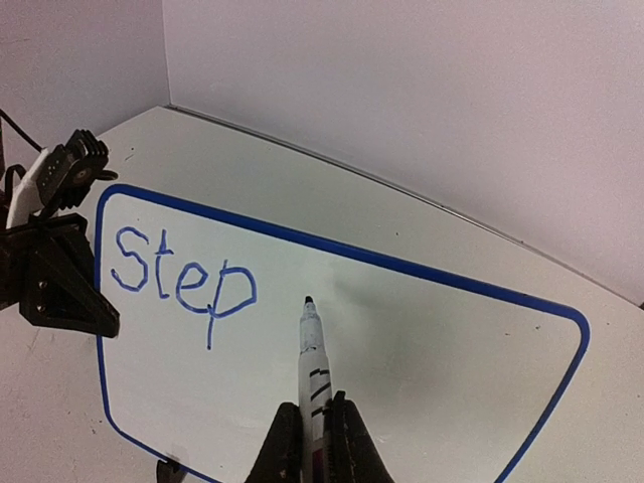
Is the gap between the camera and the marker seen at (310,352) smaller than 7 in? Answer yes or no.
Yes
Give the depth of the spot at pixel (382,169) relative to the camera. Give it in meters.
It's roughly 0.594 m from the lens.
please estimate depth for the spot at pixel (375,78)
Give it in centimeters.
Roughly 49.8 cm from the viewpoint.
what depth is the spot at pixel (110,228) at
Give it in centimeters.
Somewhere near 18.8 cm.
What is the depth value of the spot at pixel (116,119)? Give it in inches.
26.9 in from the camera.
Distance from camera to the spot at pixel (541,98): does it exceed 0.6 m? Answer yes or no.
No
